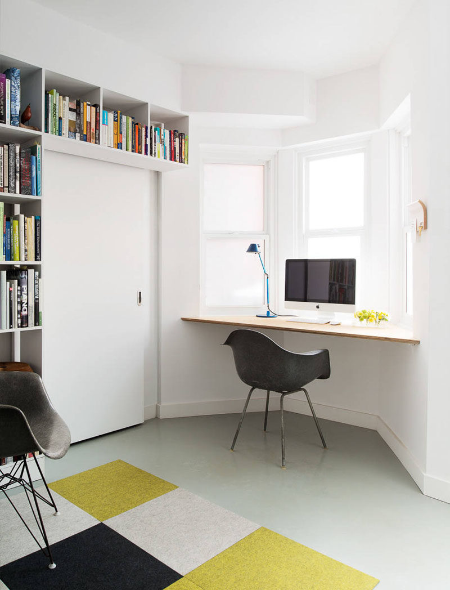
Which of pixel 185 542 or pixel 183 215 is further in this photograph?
pixel 183 215

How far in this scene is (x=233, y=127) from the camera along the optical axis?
4.08m

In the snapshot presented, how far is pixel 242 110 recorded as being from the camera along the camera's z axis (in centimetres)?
380

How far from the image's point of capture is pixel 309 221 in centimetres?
412

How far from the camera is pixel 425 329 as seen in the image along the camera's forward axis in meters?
2.64

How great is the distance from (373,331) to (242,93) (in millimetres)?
2159

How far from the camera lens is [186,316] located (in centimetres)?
399

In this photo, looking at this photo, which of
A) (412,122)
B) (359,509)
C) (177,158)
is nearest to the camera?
(359,509)

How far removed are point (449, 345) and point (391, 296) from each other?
1.16 meters

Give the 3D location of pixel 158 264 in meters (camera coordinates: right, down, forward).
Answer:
(-0.55, -0.26, 3.92)

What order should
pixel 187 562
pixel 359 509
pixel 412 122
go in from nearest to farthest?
pixel 187 562
pixel 359 509
pixel 412 122

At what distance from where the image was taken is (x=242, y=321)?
3.71 m

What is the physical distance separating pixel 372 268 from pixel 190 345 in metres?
1.63

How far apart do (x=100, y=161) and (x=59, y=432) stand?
2058mm

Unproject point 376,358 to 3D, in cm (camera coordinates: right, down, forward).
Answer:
(121, 51, 374)

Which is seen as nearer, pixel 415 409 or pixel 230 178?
pixel 415 409

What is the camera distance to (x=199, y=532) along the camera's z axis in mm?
2205

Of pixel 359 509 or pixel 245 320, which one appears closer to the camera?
pixel 359 509

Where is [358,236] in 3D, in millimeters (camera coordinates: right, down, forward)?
(1103, -483, 3891)

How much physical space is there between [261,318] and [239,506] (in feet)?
5.60

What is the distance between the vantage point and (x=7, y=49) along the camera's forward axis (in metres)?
2.69

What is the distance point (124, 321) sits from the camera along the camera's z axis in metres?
3.65

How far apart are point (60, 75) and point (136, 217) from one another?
1123mm
